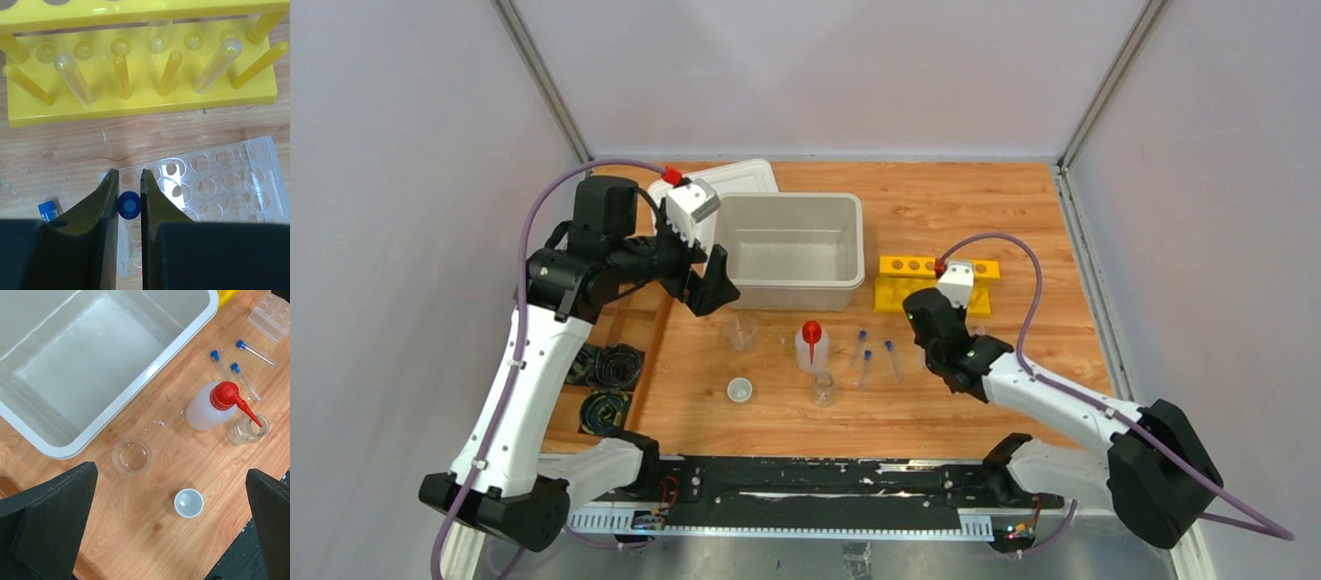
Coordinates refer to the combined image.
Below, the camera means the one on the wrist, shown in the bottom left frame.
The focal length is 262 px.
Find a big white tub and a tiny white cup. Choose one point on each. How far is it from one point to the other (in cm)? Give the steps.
Big white tub: at (80, 368), depth ≈ 43.5 cm
Tiny white cup: at (188, 502), depth ≈ 41.2 cm
Difference in the image plane ≈ 28.3 cm
Depth difference = 43.5 - 41.2 = 2.3 cm
Total distance = √(difference in the image plane² + depth difference²) = √(28.3² + 2.3²) = 28.4 cm
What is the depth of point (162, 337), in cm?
45.6
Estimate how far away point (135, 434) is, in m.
0.439
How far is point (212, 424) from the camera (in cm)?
38.1
